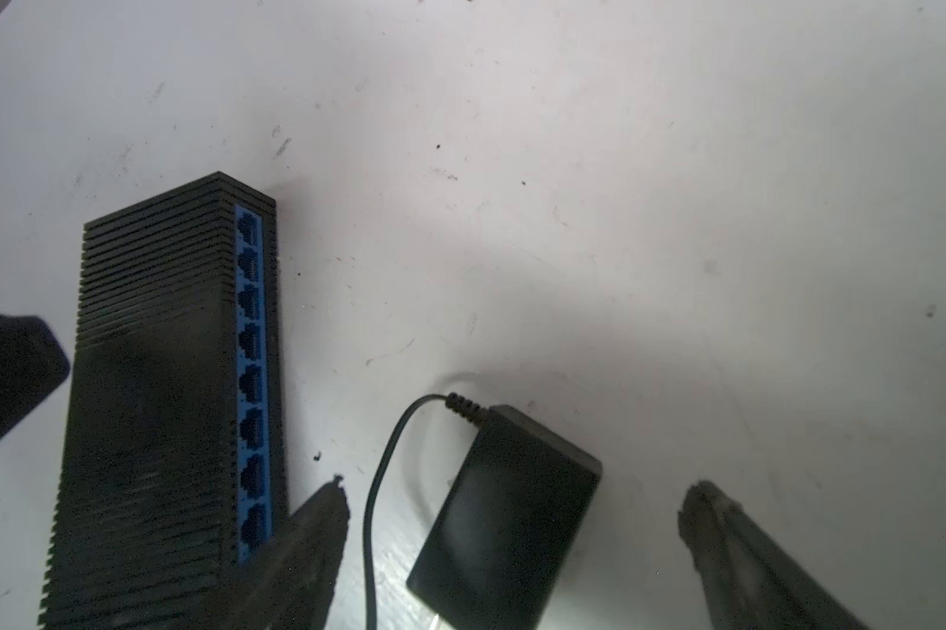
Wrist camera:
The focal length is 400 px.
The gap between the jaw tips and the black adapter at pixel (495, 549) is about 17 millimeters.
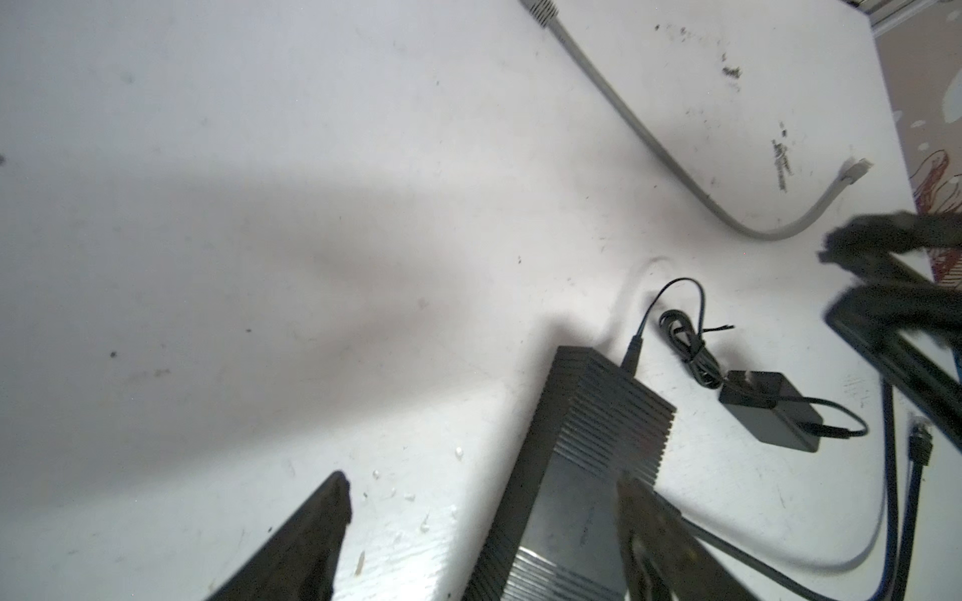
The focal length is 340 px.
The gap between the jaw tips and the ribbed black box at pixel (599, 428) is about 93 millimeters.
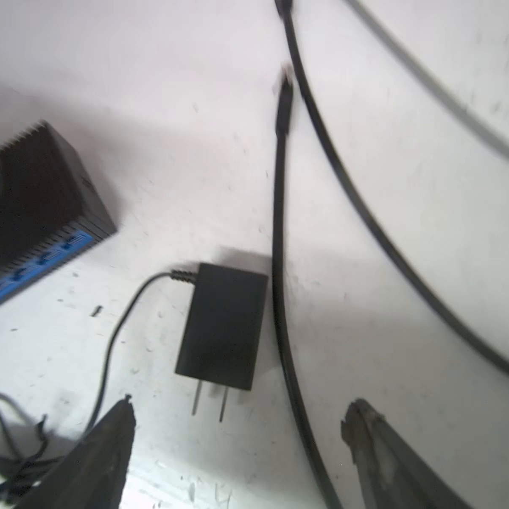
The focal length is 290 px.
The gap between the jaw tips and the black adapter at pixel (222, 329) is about 39 millimeters.
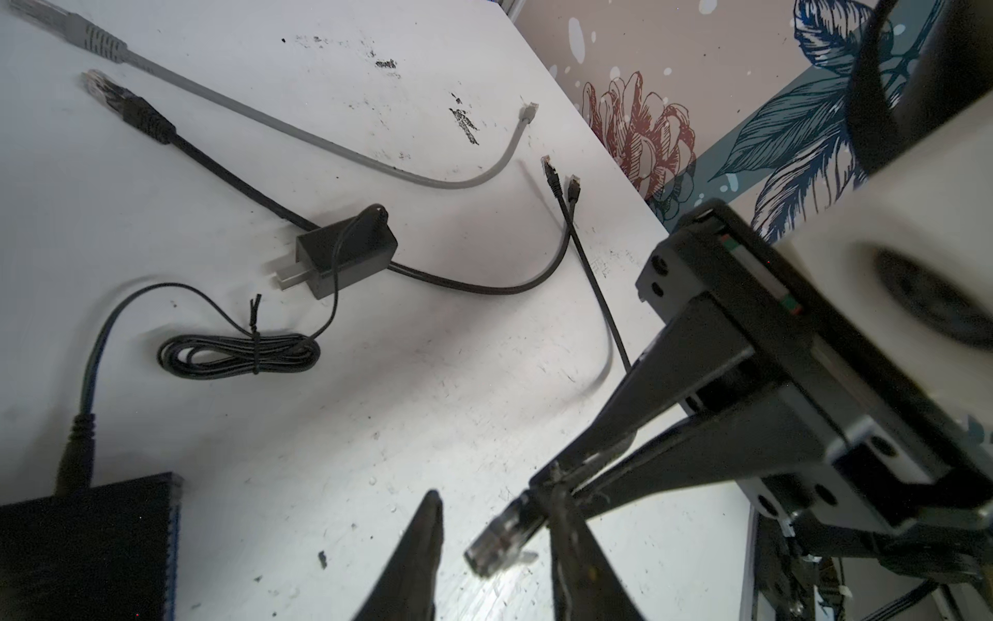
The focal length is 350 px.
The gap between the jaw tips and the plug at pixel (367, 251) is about 152 millimeters.
